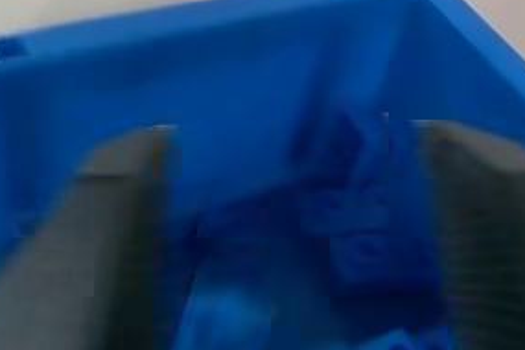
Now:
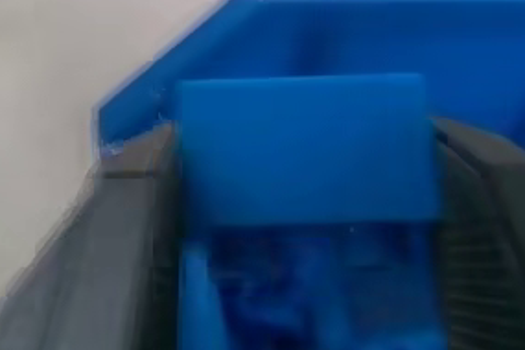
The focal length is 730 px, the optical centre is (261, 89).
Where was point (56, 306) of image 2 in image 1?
on the gripper
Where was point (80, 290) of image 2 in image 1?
on the gripper
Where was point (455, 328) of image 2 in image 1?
on the gripper
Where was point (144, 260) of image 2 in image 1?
on the gripper
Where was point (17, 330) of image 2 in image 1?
on the gripper
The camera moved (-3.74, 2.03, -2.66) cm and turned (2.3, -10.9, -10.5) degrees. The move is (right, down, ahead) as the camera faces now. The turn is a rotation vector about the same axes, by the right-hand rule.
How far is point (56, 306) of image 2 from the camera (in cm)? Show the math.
In image 1: it moves with the camera, so can't triangulate
Depth: about 6.3 cm
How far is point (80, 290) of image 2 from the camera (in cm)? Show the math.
In image 1: it moves with the camera, so can't triangulate
Depth: about 6.4 cm
